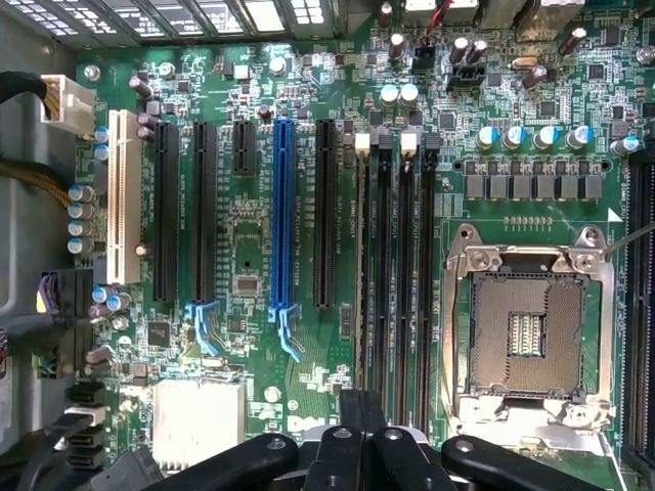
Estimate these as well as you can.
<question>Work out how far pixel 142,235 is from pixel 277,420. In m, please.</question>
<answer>0.118</answer>
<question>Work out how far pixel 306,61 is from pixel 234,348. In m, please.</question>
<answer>0.149</answer>
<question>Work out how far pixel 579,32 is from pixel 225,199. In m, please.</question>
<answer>0.179</answer>
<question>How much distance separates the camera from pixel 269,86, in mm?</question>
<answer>203</answer>
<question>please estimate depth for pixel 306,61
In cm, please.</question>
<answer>20.0</answer>
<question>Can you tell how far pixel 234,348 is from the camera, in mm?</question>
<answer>206</answer>
